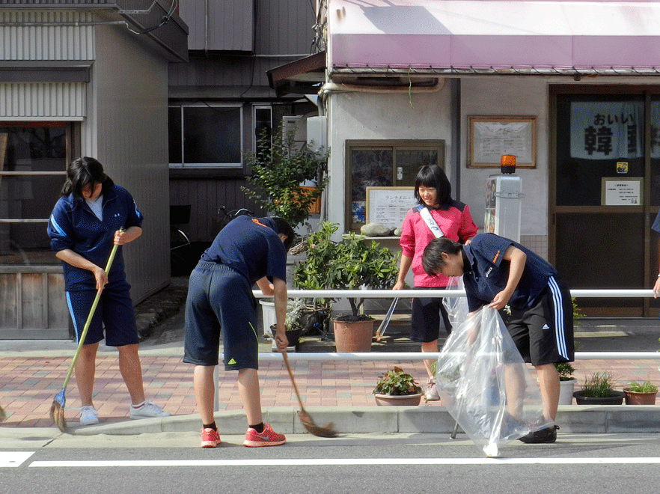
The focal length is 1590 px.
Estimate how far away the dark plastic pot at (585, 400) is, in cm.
1157.8
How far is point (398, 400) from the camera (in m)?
11.492
